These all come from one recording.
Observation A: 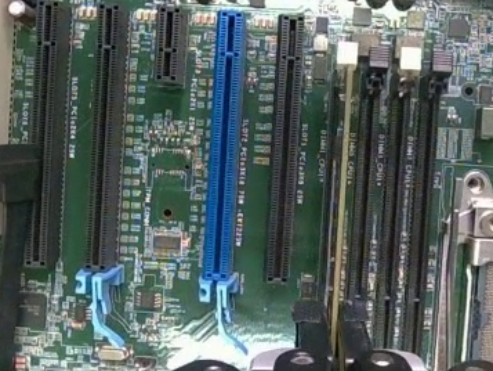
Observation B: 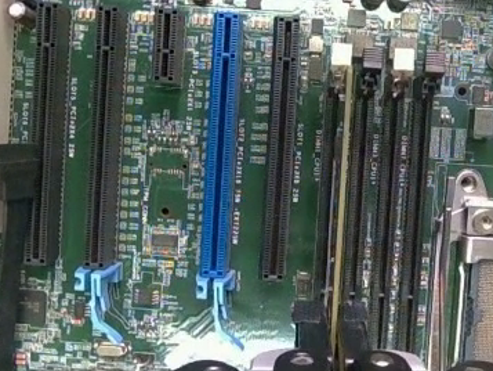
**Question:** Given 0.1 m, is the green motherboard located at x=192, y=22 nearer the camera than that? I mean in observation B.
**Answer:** no

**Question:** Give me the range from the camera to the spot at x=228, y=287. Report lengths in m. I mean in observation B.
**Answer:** 0.194 m

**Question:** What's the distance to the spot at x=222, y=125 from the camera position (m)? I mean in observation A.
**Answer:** 0.185 m

